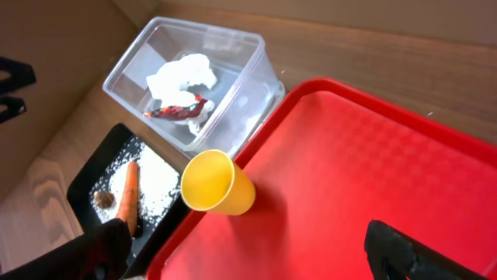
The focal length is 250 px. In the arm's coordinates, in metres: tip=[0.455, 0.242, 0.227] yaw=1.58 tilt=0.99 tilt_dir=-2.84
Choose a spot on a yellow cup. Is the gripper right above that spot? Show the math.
Yellow cup: pixel (218, 190)
Spot straight below the gripper: (331, 262)
Offset right in the image ≈ -0.134 m
Offset up in the image ≈ 0.091 m
Image right, in the arm's axes = (cos(yaw), sin(yaw)) = (cos(1.58), sin(1.58)) = (-0.009, 1.000)
Image up, in the arm's axes = (-sin(yaw), cos(yaw)) = (-1.000, -0.009)
Move = offset right × image right + offset up × image up = -0.134 × (-0.009, 1.000) + 0.091 × (-1.000, -0.009) = (-0.090, -0.135) m
Target = tip + move = (0.455, 0.242) + (-0.090, -0.135) = (0.365, 0.107) m
Distance to move = √((-0.090)² + (-0.135)²) = 0.162 m
Lined up (within 0.02 m)? 0.162 ≥ 0.02, so no
